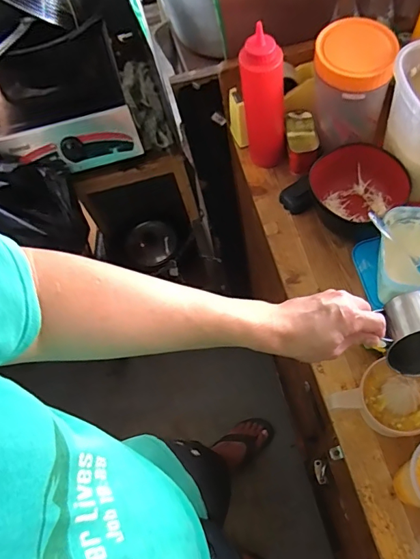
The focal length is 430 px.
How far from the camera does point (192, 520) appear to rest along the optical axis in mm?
418

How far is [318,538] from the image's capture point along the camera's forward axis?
1.18 m

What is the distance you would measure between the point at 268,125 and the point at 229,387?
99.7 centimetres

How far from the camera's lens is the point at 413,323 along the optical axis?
0.47 meters

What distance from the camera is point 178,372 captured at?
1597 millimetres

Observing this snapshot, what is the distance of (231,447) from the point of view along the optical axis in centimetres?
132.3

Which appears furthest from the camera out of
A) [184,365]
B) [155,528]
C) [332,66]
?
[184,365]

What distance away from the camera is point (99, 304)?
15.81 inches

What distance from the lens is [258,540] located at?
123.0 cm

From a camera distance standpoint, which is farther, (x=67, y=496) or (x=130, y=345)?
(x=130, y=345)

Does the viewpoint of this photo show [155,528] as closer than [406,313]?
Yes

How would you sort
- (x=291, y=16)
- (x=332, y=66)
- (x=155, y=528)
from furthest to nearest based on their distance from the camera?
(x=291, y=16) > (x=332, y=66) > (x=155, y=528)

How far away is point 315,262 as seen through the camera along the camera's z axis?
73.1 centimetres

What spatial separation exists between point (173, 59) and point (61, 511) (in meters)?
1.33

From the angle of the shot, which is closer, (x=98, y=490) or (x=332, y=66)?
(x=98, y=490)

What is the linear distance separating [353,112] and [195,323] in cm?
52.9

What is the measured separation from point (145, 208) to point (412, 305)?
126.6cm

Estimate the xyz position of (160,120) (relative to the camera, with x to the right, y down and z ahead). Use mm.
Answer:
(-99, -342, 1095)

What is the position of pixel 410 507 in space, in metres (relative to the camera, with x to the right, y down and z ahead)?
(0.271, 0.309, 0.499)

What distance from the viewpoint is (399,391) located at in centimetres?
51.2

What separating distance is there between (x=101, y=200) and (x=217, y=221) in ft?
1.70

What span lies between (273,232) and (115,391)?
1.04 m

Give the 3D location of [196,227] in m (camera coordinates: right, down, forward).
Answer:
(-0.028, -0.136, 1.332)
